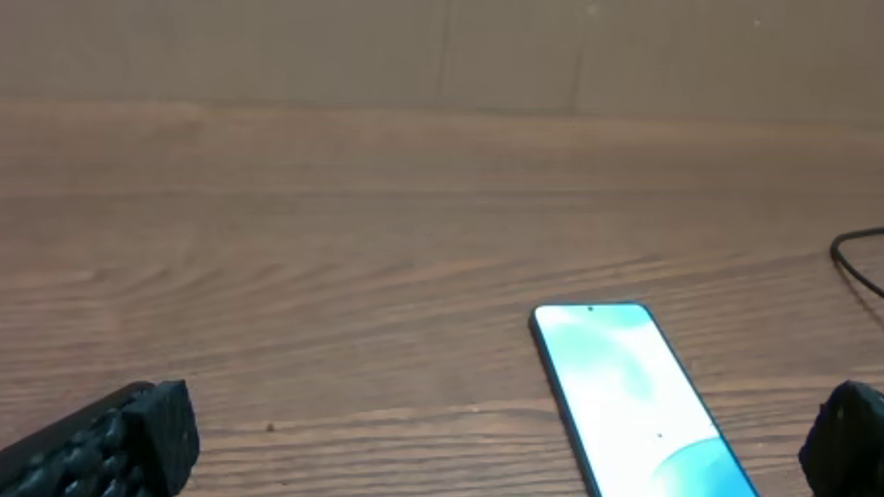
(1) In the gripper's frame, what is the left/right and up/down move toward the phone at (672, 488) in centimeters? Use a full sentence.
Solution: Aiming the tool tip at the phone without moving forward requires 9 cm right and 17 cm down.
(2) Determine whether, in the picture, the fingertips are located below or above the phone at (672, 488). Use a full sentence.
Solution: The fingertips appear above the phone at (672, 488) in the picture.
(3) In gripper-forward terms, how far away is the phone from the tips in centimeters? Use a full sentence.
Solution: Measured along the approach axis, the fingertips are short of the phone by 12 cm.
